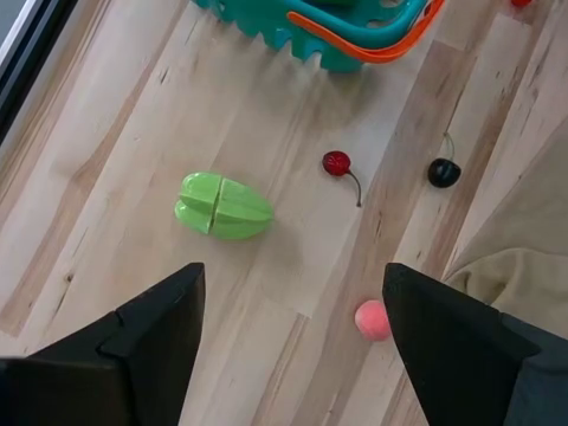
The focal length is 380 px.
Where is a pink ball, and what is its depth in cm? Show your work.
Pixel: (372, 320)
Opposite edges: (365, 301), (378, 341)
Size in the image = sqrt((378 - 365)^2 + (341 - 301)^2) = 42 px
Real size ≈ 3.3 cm
Depth = focal length * real size / size in the image = 380 * 3.3 / 42 = 29.9 cm
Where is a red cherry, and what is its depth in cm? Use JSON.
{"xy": [337, 161], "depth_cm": 32.4}
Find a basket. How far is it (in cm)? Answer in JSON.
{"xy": [324, 28], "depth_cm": 27.5}
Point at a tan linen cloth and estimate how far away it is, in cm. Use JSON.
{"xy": [547, 265], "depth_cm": 31.5}
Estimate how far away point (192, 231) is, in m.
0.334
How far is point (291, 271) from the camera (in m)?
0.330
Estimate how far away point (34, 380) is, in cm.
3.8
